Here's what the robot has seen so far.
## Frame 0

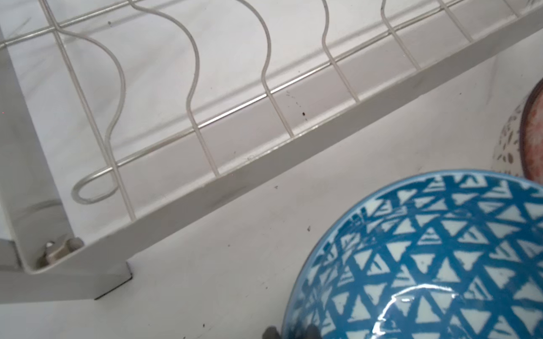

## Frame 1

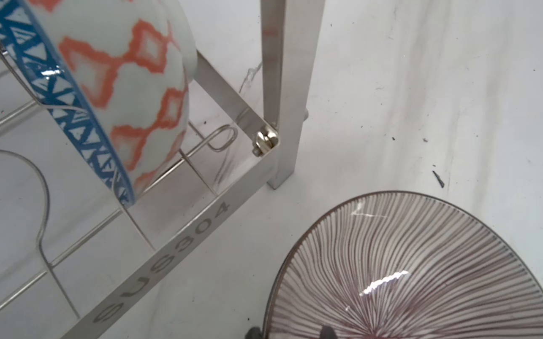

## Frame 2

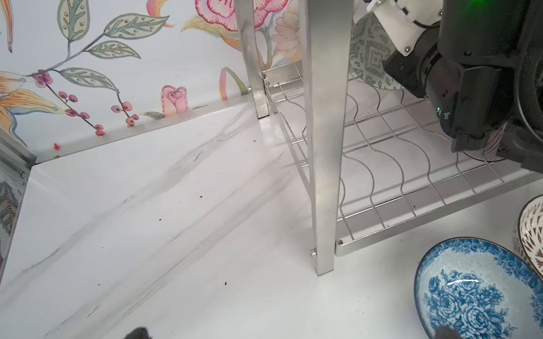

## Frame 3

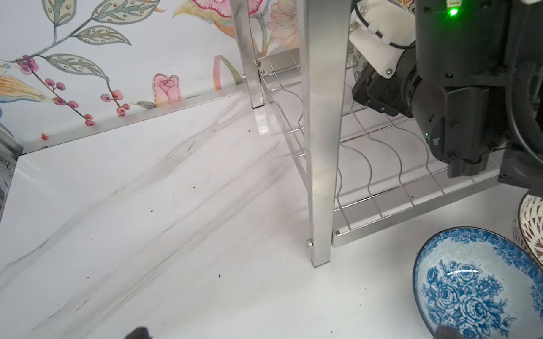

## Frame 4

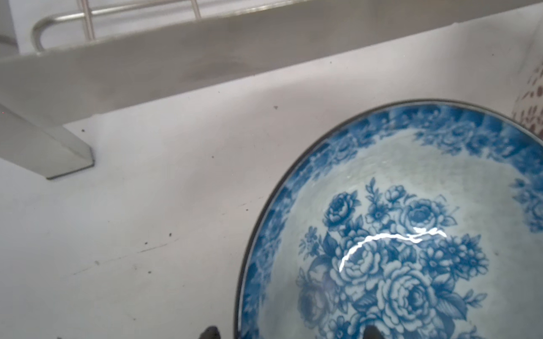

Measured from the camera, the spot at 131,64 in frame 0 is 191 mm away.
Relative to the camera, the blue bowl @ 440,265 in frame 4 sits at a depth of 114 mm.
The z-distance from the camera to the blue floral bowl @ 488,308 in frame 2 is 267 mm.
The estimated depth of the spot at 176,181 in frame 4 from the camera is 138 mm.
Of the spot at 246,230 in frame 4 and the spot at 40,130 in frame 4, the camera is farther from the spot at 246,230 in frame 4.
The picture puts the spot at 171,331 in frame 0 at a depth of 146 mm.
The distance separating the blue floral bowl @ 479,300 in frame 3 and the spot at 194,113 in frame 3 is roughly 453 mm.
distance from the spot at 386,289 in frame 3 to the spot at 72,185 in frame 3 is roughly 446 mm
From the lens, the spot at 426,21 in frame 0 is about 201 mm away.
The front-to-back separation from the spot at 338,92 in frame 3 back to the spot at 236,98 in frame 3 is 354 mm.
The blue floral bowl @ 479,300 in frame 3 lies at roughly 265 mm from the camera.
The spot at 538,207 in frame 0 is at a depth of 98 mm.
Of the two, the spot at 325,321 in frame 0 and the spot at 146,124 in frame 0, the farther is the spot at 146,124 in frame 0.
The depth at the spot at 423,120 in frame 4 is 96 mm.
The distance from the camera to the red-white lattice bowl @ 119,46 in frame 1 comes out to 89 mm.
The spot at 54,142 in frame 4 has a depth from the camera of 114 mm.
